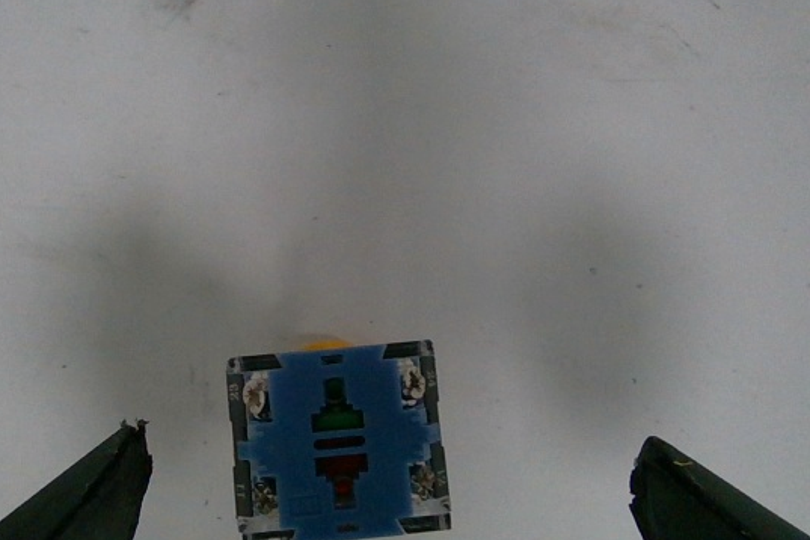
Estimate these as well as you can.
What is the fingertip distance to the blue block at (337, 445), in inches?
Close to 0.4 inches.
